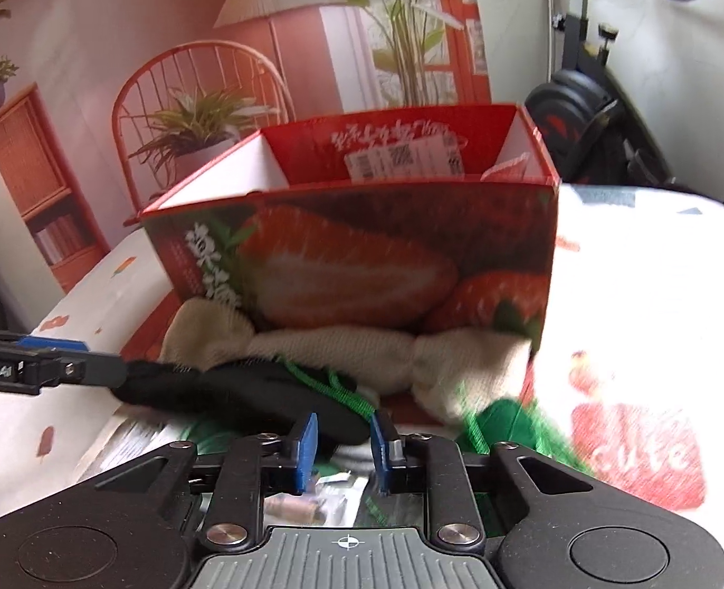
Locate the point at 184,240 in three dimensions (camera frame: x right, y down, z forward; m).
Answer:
(-0.140, -0.045, 0.291)

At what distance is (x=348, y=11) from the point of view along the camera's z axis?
72.2cm

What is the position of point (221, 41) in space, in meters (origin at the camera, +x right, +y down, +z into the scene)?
(-0.295, -0.560, 0.695)

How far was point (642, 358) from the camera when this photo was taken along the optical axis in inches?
9.41

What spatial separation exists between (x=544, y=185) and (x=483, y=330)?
0.108 m

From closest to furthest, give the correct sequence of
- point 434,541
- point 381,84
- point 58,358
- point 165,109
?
point 434,541 → point 58,358 → point 165,109 → point 381,84

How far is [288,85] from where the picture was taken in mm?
797

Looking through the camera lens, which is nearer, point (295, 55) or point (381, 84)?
point (295, 55)

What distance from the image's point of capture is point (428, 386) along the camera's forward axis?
0.242m

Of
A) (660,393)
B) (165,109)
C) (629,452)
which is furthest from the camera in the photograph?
(165,109)

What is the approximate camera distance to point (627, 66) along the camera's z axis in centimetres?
89.3

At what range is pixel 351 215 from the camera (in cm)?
23.8

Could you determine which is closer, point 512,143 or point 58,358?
point 58,358

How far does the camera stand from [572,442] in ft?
0.672

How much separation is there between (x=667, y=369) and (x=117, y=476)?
0.322 meters

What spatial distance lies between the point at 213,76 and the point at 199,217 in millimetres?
663

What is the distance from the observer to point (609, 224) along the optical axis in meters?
0.390

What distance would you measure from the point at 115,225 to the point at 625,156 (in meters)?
1.325

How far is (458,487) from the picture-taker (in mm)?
71

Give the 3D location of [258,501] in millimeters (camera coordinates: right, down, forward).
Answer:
(-19, 38, 65)

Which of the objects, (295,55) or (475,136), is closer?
(475,136)

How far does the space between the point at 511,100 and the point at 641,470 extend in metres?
1.373

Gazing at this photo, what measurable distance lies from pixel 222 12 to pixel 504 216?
0.814 m
